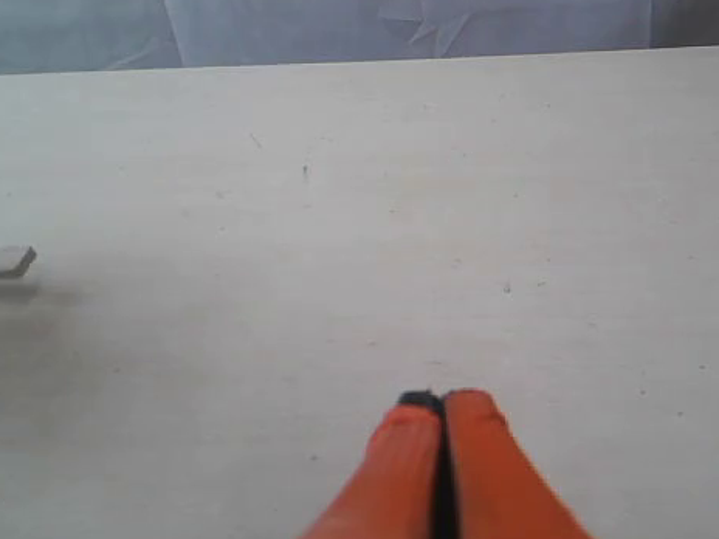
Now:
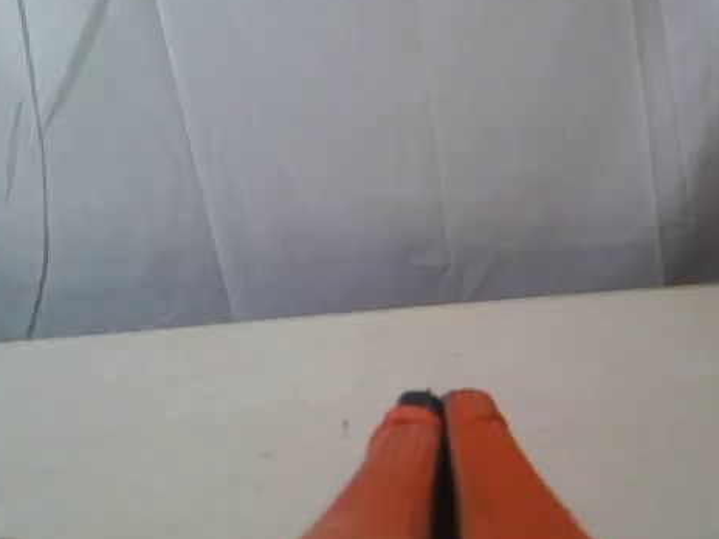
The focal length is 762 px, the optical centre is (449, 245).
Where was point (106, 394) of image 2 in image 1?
[46, 131]
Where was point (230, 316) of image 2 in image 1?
[179, 60]
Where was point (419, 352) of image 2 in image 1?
[387, 103]
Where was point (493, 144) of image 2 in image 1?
out of view
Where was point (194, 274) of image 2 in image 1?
[139, 15]
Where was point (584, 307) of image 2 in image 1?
[566, 64]
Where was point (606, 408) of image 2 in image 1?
[583, 161]
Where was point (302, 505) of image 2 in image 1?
[263, 243]
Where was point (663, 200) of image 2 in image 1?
out of view
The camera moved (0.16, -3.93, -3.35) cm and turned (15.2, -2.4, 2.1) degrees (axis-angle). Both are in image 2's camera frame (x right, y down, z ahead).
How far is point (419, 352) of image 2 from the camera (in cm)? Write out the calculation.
Match in image 1: (387, 103)
Lens distortion: small
Corrected for the turn = (387, 103) rotated by (-15.2, 2.4, -2.1) degrees = (418, 309)
Shift in y = 309 - 352 = -43 px
Pixels from centre = 309 - 245 = 64 px
Depth = (focal length * move down - pixels from centre * move ahead) / shift = (762 * (-3.93) - 64 * (-3.35)) / (-43) = (-2994.66 - (-214.4)) / (-43) = -2780.26 / (-43) = 64.7 cm
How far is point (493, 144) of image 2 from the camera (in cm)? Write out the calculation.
Match in image 1: out of view, so can't triangulate
Depth by eye ~ 77.5 cm
